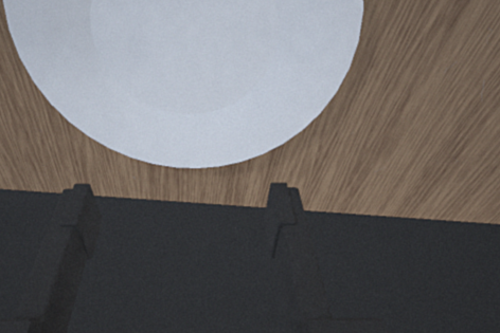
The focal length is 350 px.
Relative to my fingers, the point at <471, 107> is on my right.
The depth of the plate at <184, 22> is 20.5 centimetres.
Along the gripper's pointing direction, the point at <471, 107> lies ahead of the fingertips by 11.2 centimetres.
